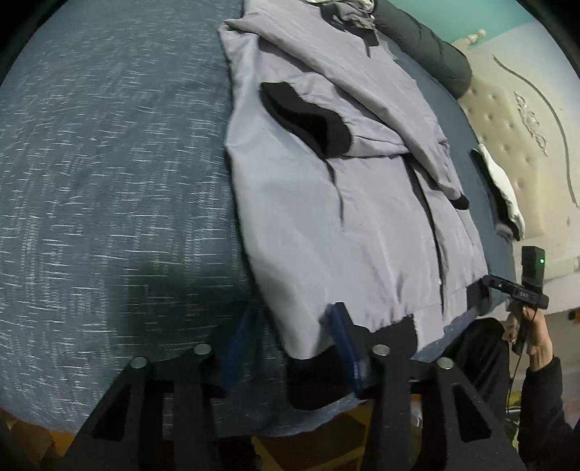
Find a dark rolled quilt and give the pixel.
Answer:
[424,54]

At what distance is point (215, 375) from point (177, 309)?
5.8 centimetres

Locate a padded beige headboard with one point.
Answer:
(514, 137)

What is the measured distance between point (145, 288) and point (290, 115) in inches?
6.85

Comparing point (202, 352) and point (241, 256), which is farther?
point (241, 256)

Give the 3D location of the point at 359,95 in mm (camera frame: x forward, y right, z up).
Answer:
(225, 88, 192)

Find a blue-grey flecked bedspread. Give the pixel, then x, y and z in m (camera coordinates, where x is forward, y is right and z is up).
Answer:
(108, 163), at (0.102, -0.118, 0.055)

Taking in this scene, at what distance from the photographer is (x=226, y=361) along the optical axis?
0.071 meters

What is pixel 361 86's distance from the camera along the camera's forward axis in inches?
8.74

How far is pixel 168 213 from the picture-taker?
11.8cm

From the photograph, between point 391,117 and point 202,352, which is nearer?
point 202,352

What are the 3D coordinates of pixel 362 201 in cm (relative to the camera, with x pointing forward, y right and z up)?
(19.9, 6.8, 4.3)

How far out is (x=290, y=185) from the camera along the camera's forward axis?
15.7 centimetres

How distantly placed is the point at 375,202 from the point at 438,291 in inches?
5.54

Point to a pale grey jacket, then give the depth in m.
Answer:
(326,217), 0.167 m

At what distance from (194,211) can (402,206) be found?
0.215m

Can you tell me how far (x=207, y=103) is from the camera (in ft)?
0.474

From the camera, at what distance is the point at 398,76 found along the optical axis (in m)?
0.357

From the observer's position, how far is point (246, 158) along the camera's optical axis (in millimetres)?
144

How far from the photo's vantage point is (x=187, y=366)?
0.065 metres

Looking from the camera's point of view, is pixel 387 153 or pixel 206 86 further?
pixel 387 153
